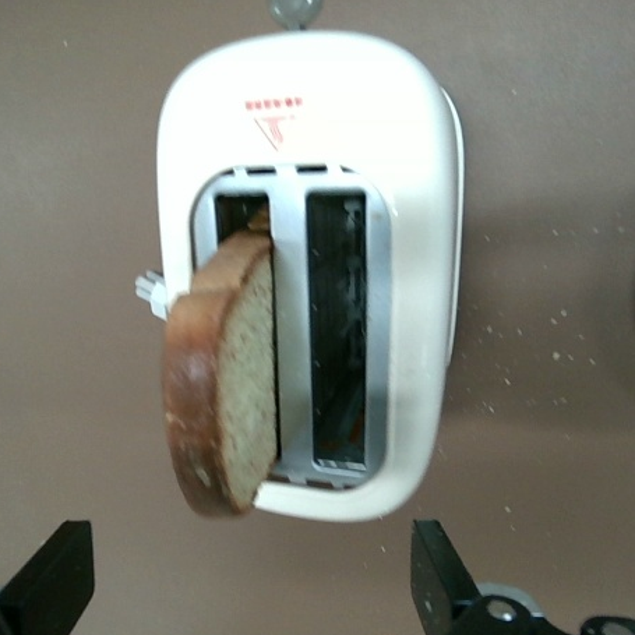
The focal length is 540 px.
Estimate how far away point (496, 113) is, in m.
0.33
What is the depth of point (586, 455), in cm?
37.7
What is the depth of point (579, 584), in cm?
40.7
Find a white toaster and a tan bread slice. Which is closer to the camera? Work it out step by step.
White toaster: at (328, 129), depth ≈ 20.9 cm
Tan bread slice: at (219, 387), depth ≈ 18.4 cm
Comparison: 18.4 < 20.9
Answer: tan bread slice
